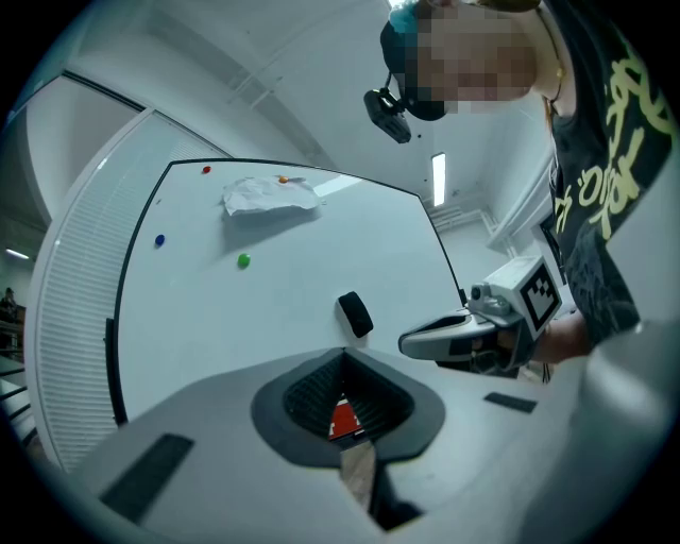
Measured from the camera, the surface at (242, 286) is 0.338m away.
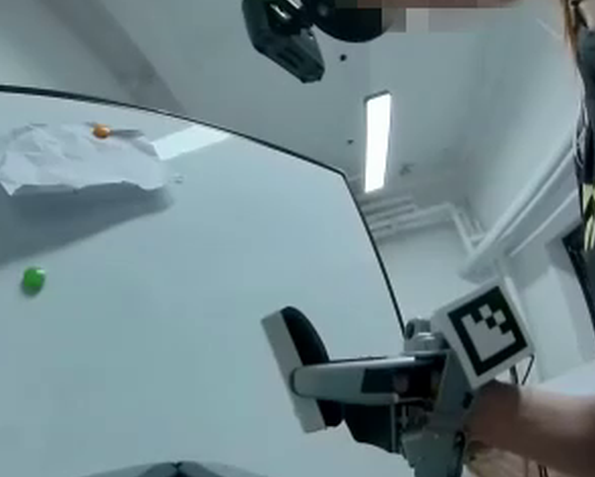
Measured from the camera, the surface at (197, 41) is 1.857m away.
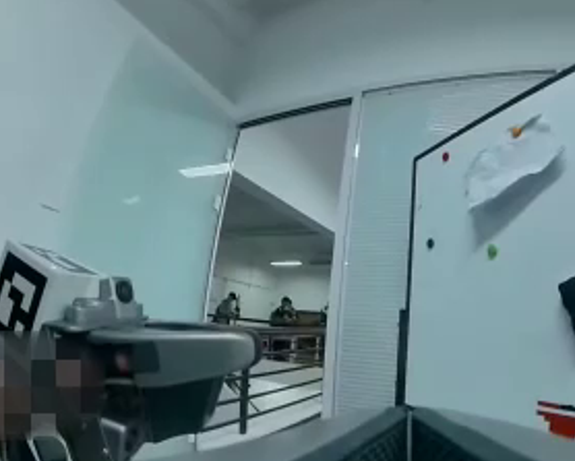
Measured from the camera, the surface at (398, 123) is 1.496m away.
